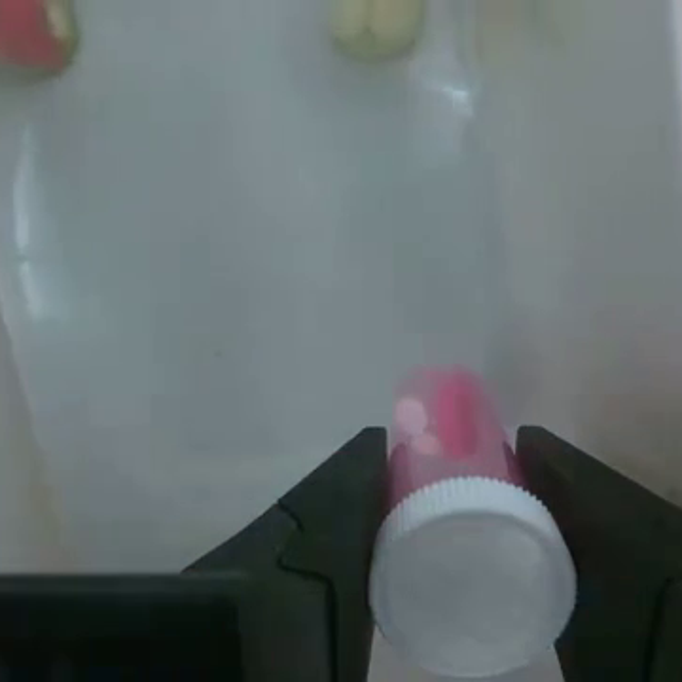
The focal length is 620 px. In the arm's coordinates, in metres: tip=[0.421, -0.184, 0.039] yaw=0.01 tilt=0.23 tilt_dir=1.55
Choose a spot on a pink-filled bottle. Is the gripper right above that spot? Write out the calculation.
Pink-filled bottle: at (466, 556)
Spot straight below the gripper: (452, 449)
Gap right in the image: about -0.003 m
Gap up in the image: about -0.001 m
Image right, in the arm's axes = (cos(yaw), sin(yaw)) = (cos(0.01), sin(0.01)) = (1.000, 0.010)
Image up, in the arm's axes = (-sin(yaw), cos(yaw)) = (-0.010, 1.000)
Move = gap right * image right + gap up * image up = -0.003 * (1.000, 0.010) + (-0.001) * (-0.010, 1.000) = (-0.003, -0.001) m
Target = tip + move = (0.421, -0.184) + (-0.003, -0.001) = (0.418, -0.185) m
Distance to move = sqrt((-0.003)^2 + (-0.001)^2) = 0.003 m
Lined up (within 0.02 m)? 0.003 < 0.02, so yes
